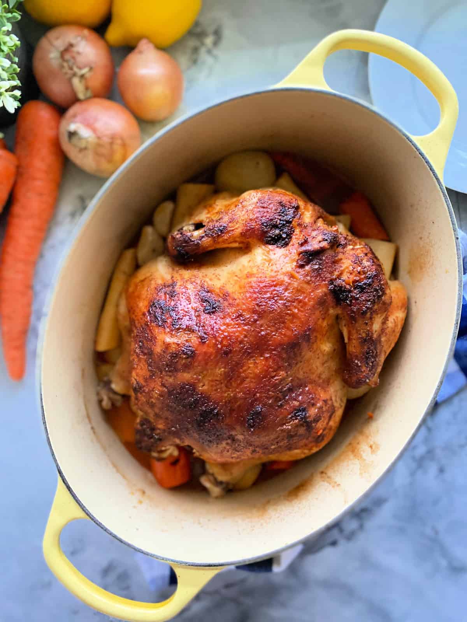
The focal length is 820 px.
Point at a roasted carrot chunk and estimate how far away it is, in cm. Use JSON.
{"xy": [314, 180], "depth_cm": 64.3}
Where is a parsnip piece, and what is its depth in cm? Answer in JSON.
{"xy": [111, 303], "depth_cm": 61.6}
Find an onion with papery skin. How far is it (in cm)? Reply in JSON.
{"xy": [151, 82], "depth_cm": 61.8}
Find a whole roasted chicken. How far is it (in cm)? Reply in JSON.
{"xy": [253, 331], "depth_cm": 53.2}
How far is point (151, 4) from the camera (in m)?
0.607
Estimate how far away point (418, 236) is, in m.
0.584
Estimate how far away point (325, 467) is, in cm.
59.7
